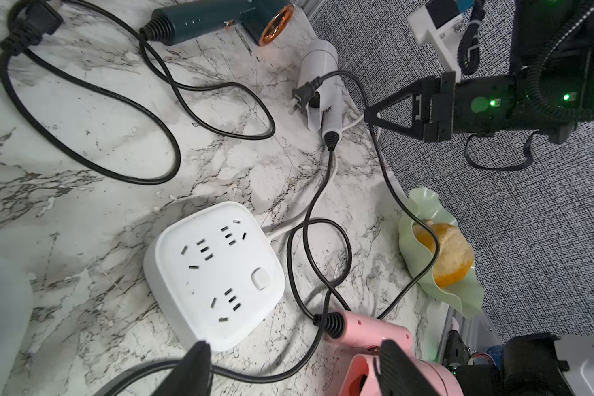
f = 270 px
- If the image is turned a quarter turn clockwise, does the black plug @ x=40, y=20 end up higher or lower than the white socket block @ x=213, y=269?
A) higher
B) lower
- A
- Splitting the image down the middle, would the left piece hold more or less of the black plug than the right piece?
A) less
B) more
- B
